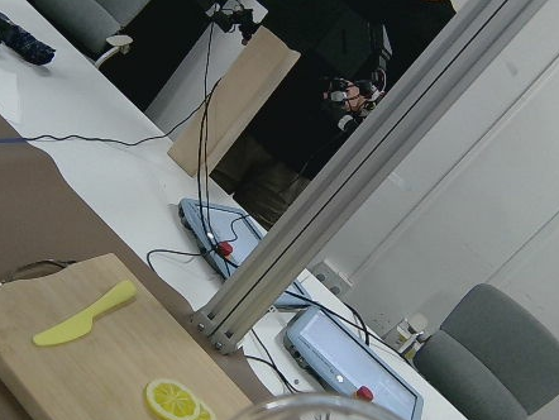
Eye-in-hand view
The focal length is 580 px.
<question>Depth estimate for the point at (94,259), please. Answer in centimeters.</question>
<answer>70.2</answer>
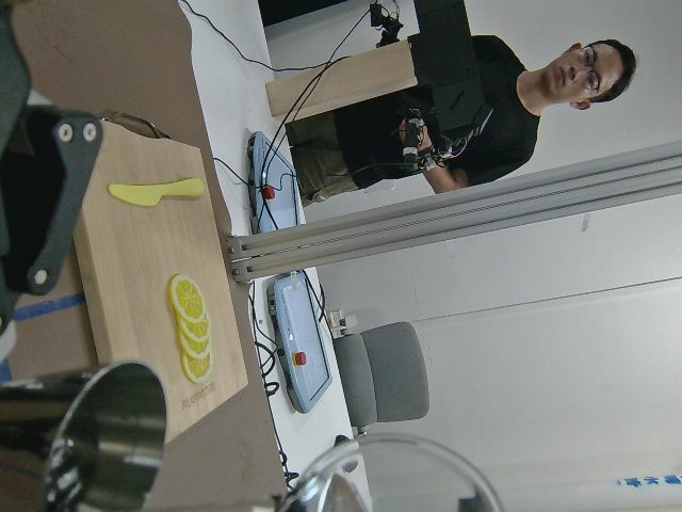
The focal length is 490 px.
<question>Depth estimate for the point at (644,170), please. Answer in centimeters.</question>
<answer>58.0</answer>
